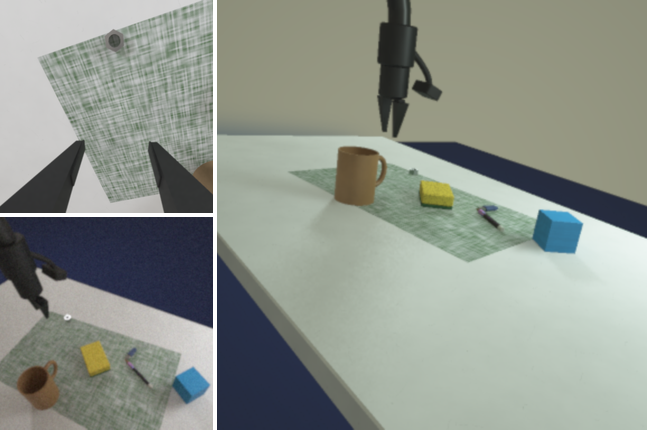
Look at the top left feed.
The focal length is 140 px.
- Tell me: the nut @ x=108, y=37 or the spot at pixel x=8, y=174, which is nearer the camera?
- The nut @ x=108, y=37.
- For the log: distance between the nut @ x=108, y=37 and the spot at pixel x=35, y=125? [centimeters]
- Approximately 15.6 centimeters.
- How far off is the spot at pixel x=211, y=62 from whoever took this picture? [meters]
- Approximately 0.154 meters.
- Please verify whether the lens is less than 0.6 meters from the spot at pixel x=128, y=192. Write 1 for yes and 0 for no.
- 1
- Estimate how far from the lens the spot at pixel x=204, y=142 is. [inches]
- Approximately 7.8 inches.
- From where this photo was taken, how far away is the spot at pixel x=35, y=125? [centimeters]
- Approximately 21.1 centimeters.
